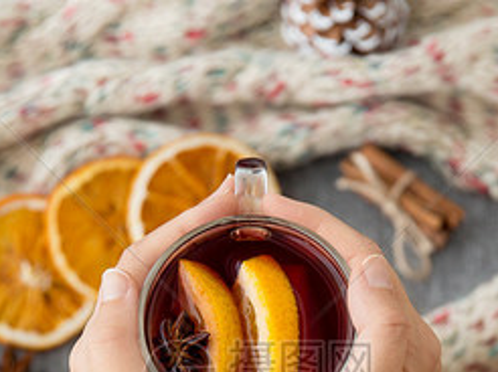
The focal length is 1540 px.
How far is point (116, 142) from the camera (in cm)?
74.4
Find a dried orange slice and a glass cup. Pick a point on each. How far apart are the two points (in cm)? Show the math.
Dried orange slice: pixel (181, 178), depth ≈ 72.8 cm
Glass cup: pixel (314, 320), depth ≈ 56.3 cm
Gap across the image ≈ 9.3 cm
Depth gap = 72.8 − 56.3 = 16.5 cm
Distance = √(gap across the image² + depth gap²) = √(9.3² + 16.5²) = 18.9 cm
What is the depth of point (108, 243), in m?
0.740
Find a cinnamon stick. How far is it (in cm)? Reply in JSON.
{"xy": [411, 197], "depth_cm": 75.0}
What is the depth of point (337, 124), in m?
0.743
